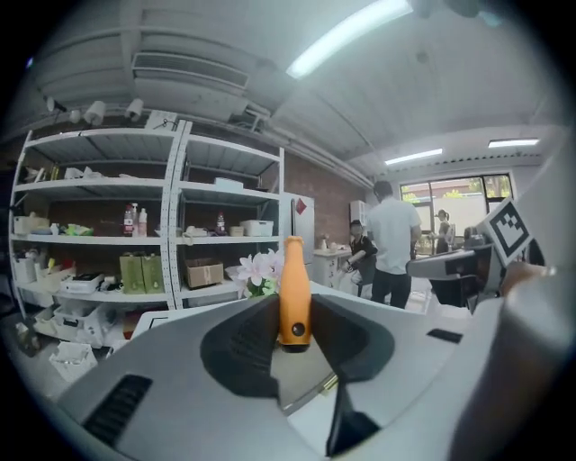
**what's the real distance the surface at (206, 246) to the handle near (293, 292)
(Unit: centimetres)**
168.2cm.

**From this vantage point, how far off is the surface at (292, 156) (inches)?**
91.0in.

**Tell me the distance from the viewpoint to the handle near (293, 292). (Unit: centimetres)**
9.8cm.

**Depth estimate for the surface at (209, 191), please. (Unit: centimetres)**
98.8cm.

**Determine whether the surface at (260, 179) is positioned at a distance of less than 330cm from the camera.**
Yes.

